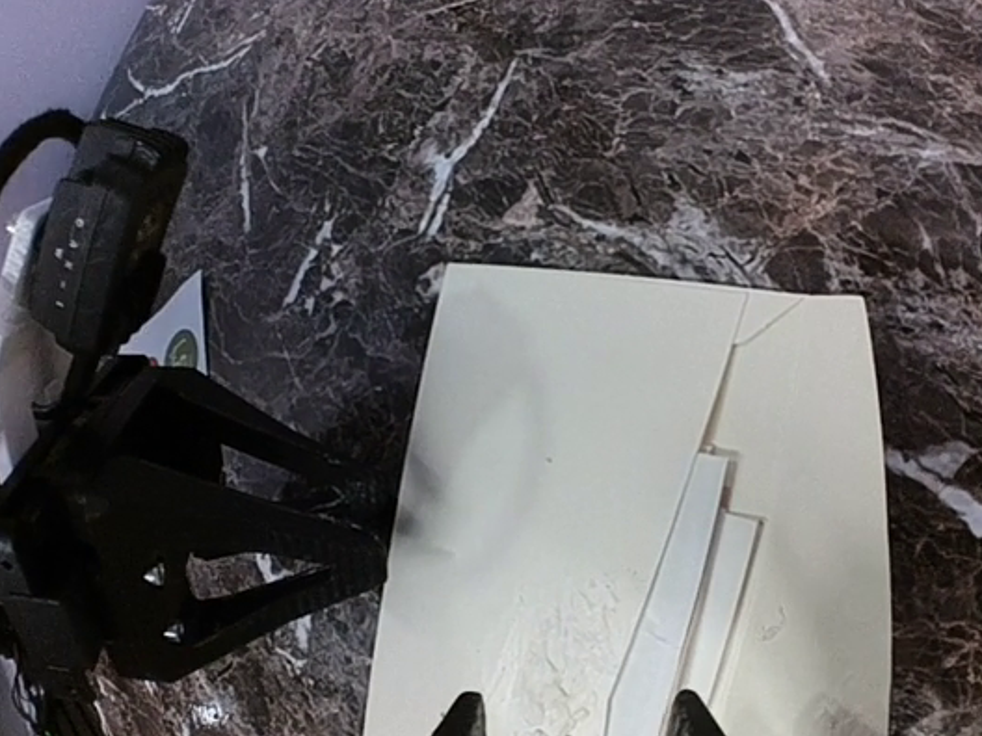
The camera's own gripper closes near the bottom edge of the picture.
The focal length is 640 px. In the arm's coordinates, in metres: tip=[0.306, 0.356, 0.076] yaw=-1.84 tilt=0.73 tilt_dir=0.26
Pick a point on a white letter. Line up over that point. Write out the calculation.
White letter: pixel (676, 597)
Going straight down, the gripper lands at: (681, 642)
Error right in the image ≈ -0.002 m
Error up in the image ≈ 0.011 m
Image right, in the arm's axes = (cos(yaw), sin(yaw)) = (cos(-1.84), sin(-1.84)) = (-0.266, -0.964)
Image up, in the arm's axes = (-sin(yaw), cos(yaw)) = (0.964, -0.266)
Move = error right × image right + error up × image up = -0.002 × (-0.266, -0.964) + 0.011 × (0.964, -0.266) = (0.011, -0.001) m
New position = tip + move = (0.306, 0.356) + (0.011, -0.001) = (0.317, 0.355) m
Distance to move = √(0.011² + (-0.001)²) = 0.011 m
Lined up to begin with (within 0.02 m)? 0.011 < 0.02, so yes
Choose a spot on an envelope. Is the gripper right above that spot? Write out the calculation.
Envelope: pixel (536, 506)
Going straight down, the gripper lands at: (681, 642)
Error right in the image ≈ -0.041 m
Error up in the image ≈ 0.034 m
Image right, in the arm's axes = (cos(yaw), sin(yaw)) = (cos(-1.84), sin(-1.84)) = (-0.266, -0.964)
Image up, in the arm's axes = (-sin(yaw), cos(yaw)) = (0.964, -0.266)
Move = error right × image right + error up × image up = -0.041 × (-0.266, -0.964) + 0.034 × (0.964, -0.266) = (0.044, 0.030) m
New position = tip + move = (0.306, 0.356) + (0.044, 0.030) = (0.350, 0.386) m
Distance to move = √(0.044² + 0.030²) = 0.053 m
Lined up (within 0.02 m)? 0.053 ≥ 0.02, so no
